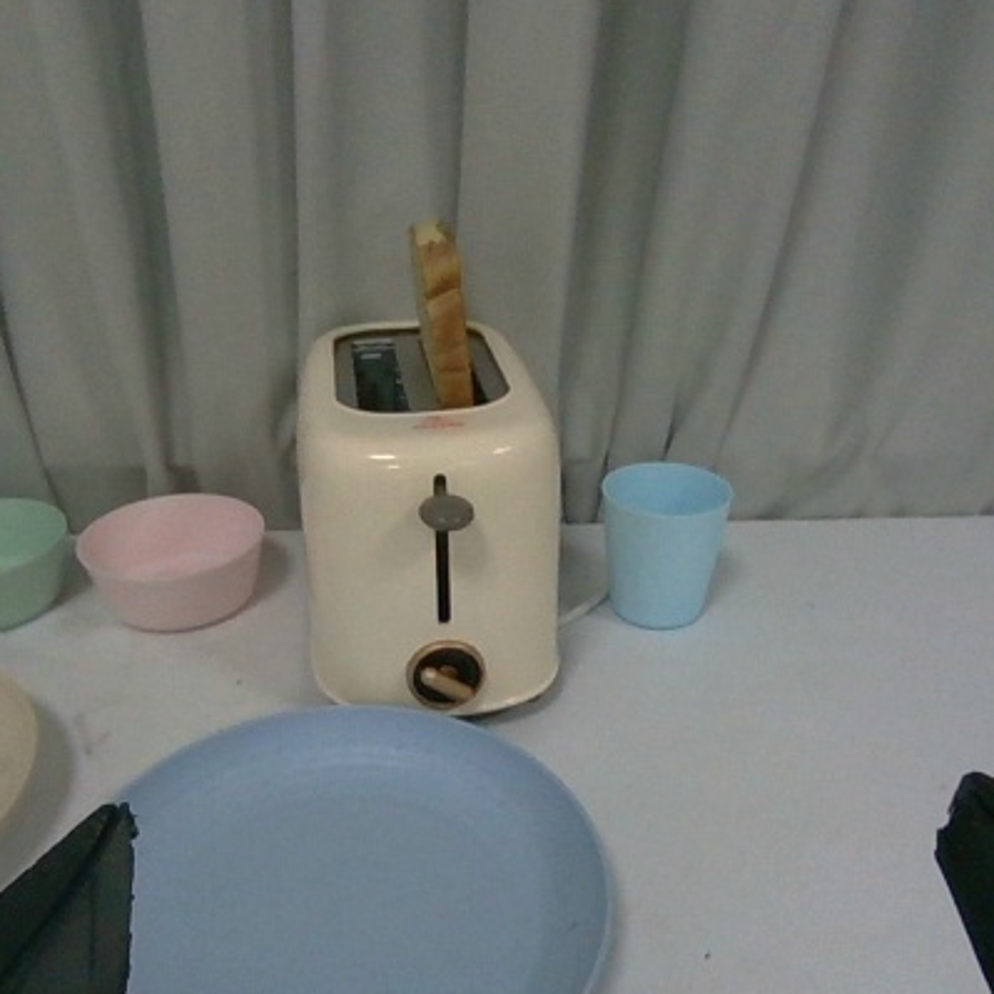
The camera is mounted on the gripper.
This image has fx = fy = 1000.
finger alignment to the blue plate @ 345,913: 39 mm to the left, 256 mm down.
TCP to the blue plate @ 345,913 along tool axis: 215 mm.
